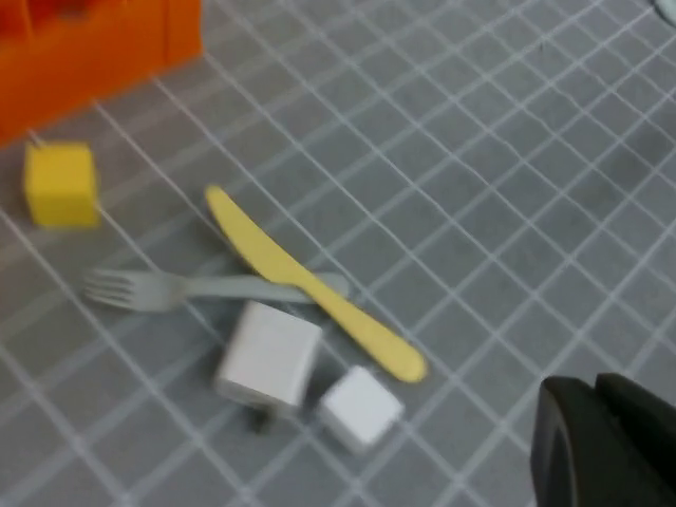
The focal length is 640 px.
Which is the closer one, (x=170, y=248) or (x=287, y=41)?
(x=170, y=248)

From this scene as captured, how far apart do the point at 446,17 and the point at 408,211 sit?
24.1cm

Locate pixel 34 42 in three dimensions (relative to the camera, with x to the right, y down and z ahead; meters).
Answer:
(-0.189, -0.139, 0.406)

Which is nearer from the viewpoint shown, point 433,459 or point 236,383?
point 236,383

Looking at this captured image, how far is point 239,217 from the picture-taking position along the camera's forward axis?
427mm

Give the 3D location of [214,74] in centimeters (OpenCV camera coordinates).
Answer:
(-9.6, -15.1, 51.6)

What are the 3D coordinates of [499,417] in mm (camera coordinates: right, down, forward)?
(105, 99, 408)

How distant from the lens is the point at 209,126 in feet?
1.602

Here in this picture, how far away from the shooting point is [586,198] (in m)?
0.528

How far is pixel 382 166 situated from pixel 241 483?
0.863 feet

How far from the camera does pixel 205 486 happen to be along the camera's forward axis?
348mm

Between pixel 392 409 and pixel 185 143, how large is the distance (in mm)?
250

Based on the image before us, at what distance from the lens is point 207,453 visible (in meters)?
0.357

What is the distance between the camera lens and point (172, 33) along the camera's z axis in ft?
1.577

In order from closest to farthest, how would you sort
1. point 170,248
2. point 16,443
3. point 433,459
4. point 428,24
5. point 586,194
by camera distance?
point 16,443, point 433,459, point 170,248, point 586,194, point 428,24

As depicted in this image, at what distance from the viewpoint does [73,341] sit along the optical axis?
0.371 m

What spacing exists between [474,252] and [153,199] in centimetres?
23.4

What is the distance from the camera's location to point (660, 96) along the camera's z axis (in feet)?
2.055

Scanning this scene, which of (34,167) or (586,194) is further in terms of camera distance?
(586,194)

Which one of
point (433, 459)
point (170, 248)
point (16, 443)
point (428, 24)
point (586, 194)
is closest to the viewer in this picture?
point (16, 443)

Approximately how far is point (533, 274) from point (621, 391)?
38.7 cm

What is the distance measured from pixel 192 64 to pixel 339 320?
0.252 meters

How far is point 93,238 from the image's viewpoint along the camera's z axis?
1.350ft
